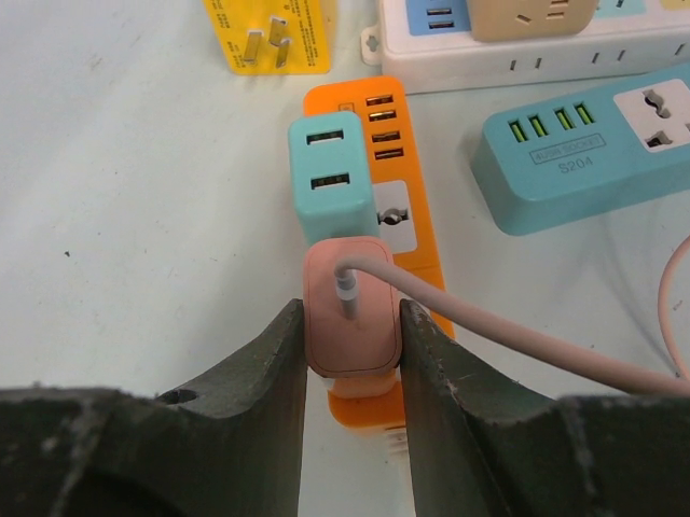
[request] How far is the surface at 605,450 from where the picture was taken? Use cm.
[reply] 3.4 cm
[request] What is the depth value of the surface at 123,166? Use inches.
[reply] 10.1 in
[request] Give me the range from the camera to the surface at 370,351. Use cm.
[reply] 12.4 cm
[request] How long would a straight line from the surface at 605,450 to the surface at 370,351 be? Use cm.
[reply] 9.2 cm
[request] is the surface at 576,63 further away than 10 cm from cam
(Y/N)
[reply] Y
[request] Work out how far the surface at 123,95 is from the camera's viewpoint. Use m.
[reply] 0.281 m
